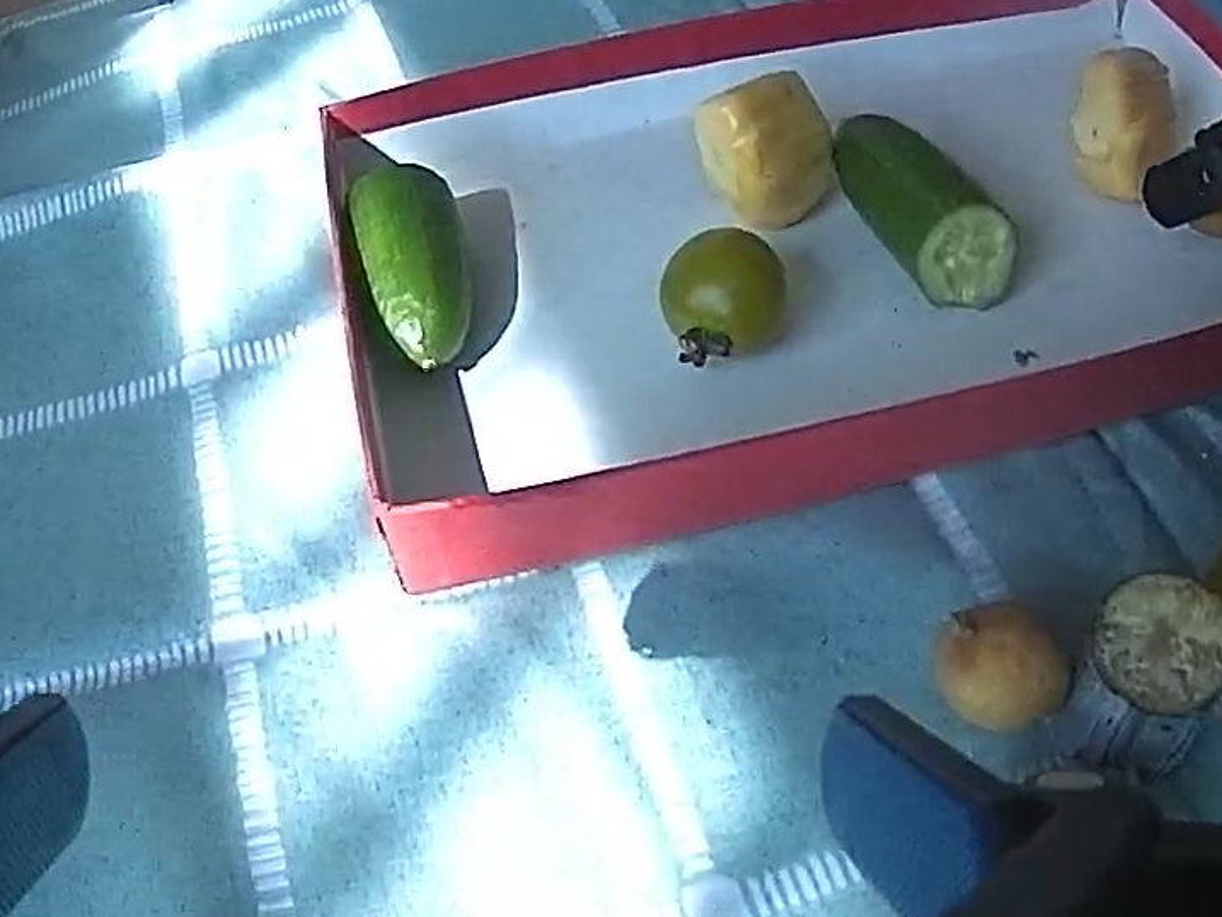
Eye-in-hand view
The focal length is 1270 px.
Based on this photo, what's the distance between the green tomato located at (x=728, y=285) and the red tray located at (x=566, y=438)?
6cm
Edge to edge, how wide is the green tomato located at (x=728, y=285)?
3cm
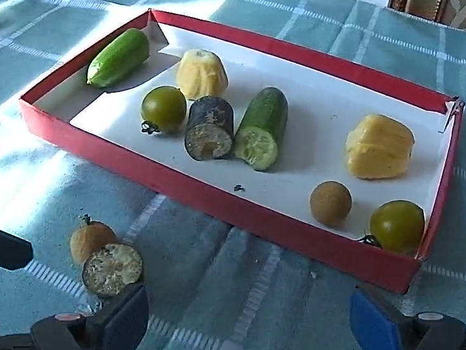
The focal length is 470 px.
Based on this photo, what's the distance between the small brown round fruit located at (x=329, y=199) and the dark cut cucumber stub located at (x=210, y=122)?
10cm
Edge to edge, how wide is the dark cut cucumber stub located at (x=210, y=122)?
3cm
